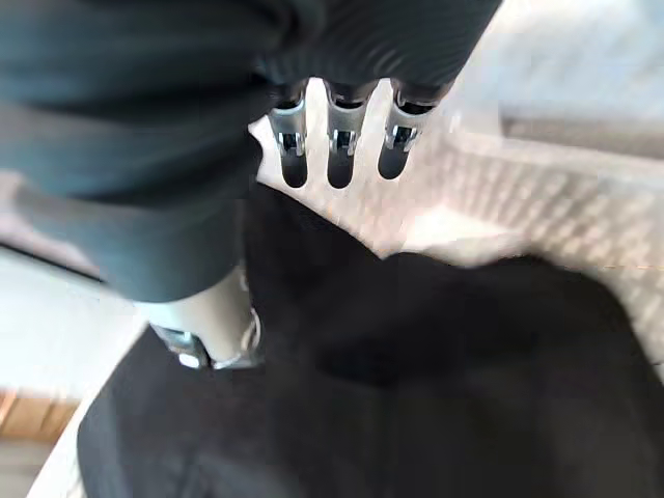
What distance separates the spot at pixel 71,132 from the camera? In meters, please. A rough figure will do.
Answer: 0.04 m from the camera.
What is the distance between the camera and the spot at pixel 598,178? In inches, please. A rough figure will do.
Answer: That's 9 in.
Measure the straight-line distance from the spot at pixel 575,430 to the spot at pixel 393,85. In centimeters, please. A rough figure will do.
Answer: Approximately 19 cm.
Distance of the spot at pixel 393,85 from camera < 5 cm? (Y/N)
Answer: N
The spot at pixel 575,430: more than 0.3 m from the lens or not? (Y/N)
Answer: N
